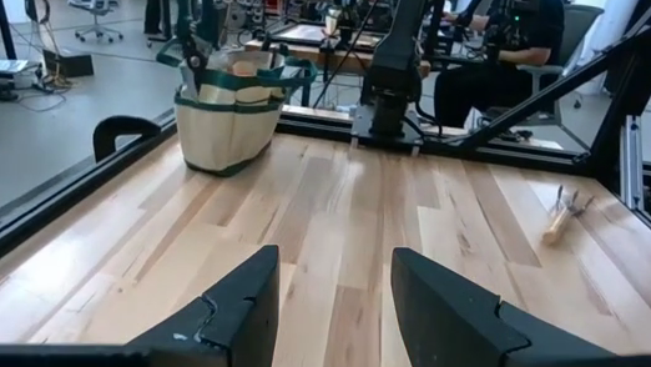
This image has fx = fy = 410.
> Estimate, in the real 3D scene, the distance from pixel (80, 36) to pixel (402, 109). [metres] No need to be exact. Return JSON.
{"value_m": 5.8}
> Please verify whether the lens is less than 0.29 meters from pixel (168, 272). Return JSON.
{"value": false}
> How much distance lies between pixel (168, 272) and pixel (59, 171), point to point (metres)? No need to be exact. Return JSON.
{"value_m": 2.4}
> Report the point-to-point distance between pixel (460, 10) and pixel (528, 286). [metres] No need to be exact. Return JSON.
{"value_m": 2.7}
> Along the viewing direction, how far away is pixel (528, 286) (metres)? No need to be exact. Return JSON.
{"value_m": 0.4}
